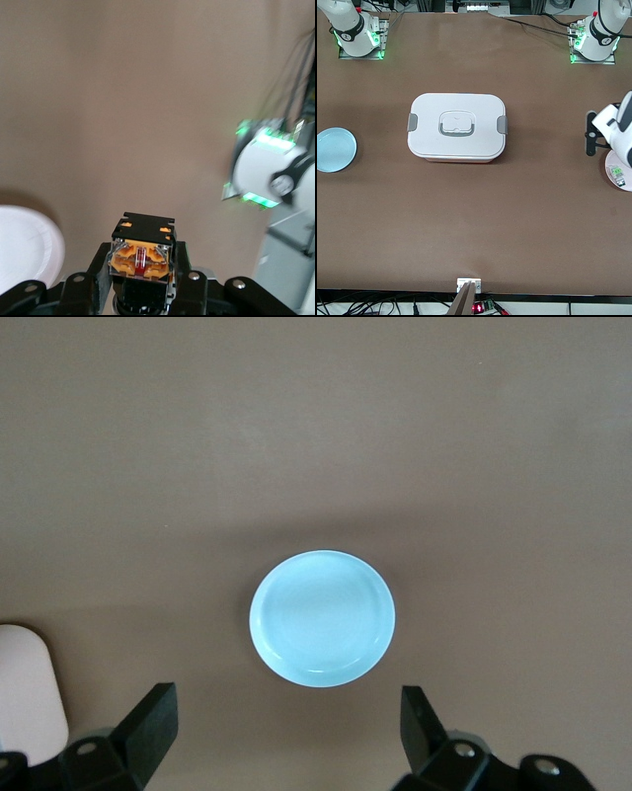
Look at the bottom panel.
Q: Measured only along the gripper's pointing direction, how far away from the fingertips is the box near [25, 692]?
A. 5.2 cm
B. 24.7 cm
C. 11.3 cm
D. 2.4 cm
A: B. 24.7 cm
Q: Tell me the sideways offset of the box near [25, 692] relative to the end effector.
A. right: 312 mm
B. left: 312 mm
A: B. left: 312 mm
